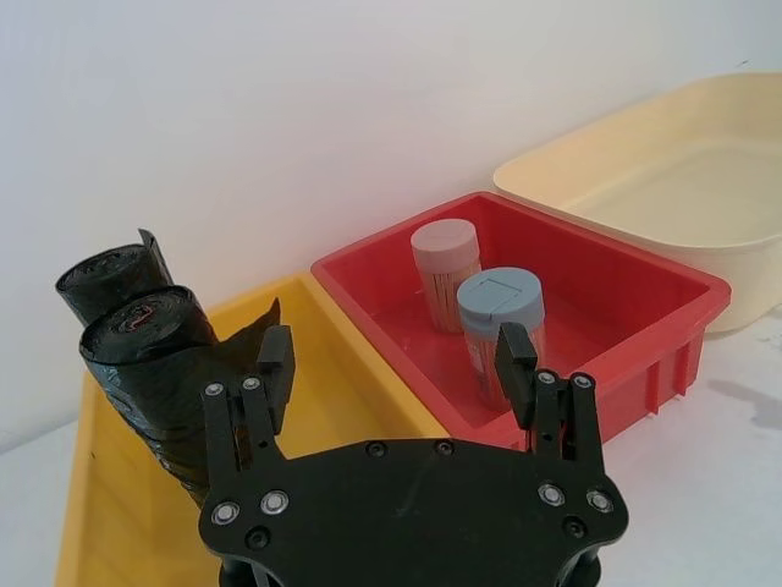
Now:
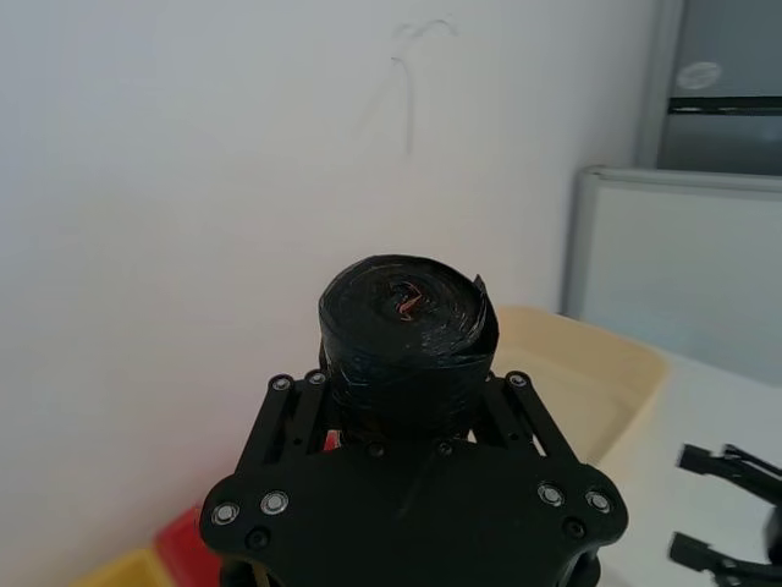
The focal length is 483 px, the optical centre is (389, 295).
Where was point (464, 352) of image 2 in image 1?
on the gripper
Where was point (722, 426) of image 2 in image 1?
out of view
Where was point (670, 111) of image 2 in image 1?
out of view
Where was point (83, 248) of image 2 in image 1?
out of view
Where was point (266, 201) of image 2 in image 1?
out of view
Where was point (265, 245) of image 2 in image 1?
out of view
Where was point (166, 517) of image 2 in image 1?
[291, 270]
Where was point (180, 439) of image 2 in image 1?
[297, 188]
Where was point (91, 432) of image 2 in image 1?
[212, 162]
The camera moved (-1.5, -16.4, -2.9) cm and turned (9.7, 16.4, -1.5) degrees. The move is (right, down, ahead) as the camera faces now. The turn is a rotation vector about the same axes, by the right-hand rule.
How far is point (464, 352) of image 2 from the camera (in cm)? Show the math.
In image 1: it moves with the camera, so can't triangulate
Estimated depth ≈ 13.2 cm
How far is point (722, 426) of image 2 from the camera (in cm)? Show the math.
In image 1: out of view, so can't triangulate
Estimated depth ≈ 67.0 cm
